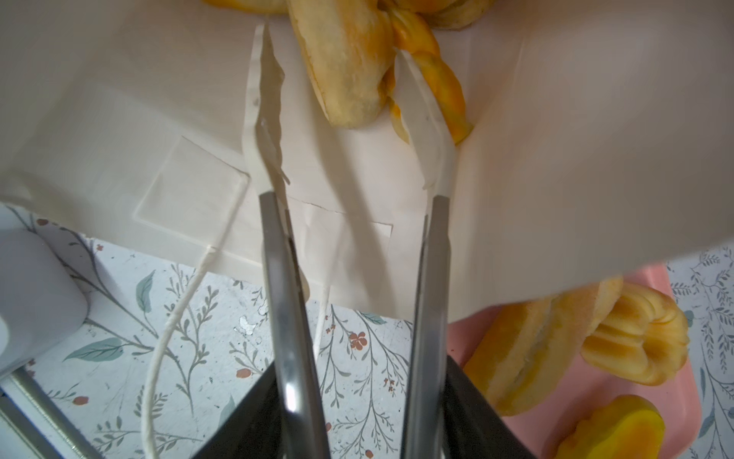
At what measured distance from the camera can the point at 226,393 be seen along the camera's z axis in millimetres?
197

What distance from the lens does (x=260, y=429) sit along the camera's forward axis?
0.068m

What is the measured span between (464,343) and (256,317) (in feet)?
0.604

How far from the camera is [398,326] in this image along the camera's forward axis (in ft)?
0.746

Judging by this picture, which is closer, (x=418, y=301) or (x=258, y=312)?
(x=418, y=301)

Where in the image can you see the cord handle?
[177,314]

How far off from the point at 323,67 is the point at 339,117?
0.98 inches

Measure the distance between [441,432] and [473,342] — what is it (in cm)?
19.5

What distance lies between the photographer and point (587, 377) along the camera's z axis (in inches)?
10.51

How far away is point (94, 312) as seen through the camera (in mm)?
179

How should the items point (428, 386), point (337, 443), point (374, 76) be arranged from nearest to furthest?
point (428, 386)
point (374, 76)
point (337, 443)

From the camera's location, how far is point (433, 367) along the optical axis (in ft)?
0.224

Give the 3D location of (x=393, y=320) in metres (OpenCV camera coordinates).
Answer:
(0.025, 0.080, 0.226)

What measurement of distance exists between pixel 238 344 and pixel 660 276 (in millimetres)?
434

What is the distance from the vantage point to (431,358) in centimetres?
6.9

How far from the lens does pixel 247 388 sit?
0.658ft

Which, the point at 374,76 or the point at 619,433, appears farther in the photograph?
the point at 619,433

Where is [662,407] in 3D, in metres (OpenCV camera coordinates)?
(0.338, 0.195, 0.290)
